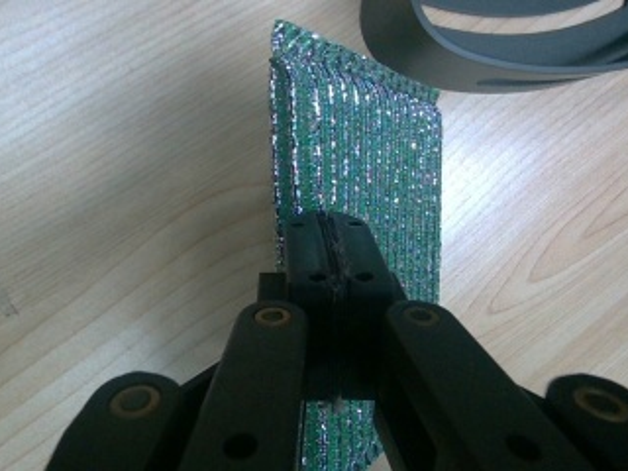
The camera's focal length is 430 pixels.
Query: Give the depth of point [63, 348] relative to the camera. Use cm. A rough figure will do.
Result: It's about 17 cm away.
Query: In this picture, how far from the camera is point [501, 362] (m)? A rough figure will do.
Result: Looks like 0.23 m.
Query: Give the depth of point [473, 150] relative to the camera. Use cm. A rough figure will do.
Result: 21 cm from the camera.
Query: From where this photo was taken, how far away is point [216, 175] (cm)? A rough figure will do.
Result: 18 cm, roughly.
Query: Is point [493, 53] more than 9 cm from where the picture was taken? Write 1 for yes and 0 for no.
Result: 1
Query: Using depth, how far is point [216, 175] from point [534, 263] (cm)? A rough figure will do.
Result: Close to 17 cm.
